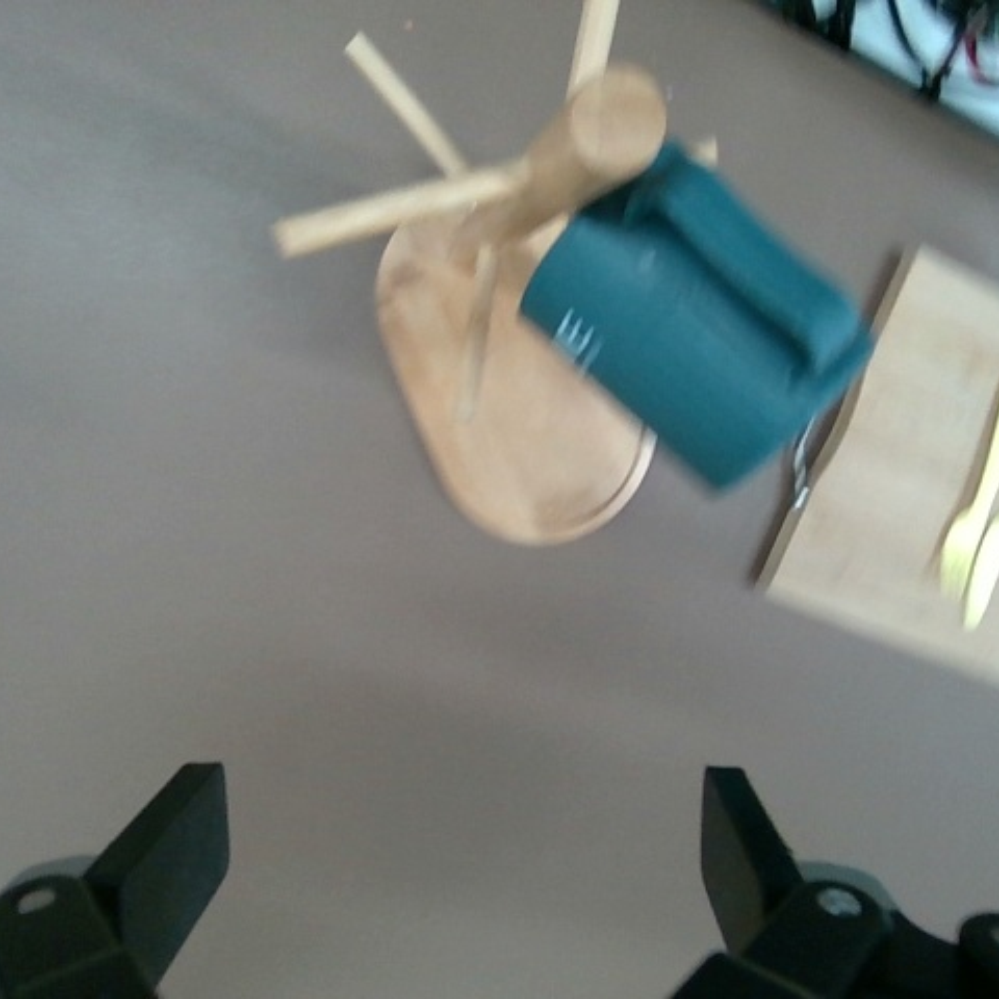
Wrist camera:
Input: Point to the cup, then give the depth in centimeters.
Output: (x=696, y=315), 24 centimeters
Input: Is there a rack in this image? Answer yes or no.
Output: yes
